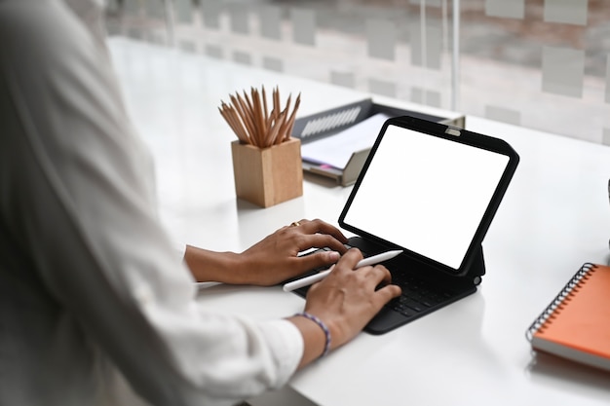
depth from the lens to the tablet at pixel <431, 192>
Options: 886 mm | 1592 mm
1592 mm

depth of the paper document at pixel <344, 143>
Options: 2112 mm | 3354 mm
2112 mm

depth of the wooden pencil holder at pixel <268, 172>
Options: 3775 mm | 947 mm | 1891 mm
1891 mm

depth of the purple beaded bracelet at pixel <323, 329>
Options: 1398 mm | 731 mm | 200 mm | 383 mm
1398 mm

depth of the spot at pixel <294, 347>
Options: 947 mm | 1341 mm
1341 mm

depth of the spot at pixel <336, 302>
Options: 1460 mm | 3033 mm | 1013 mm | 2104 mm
1460 mm

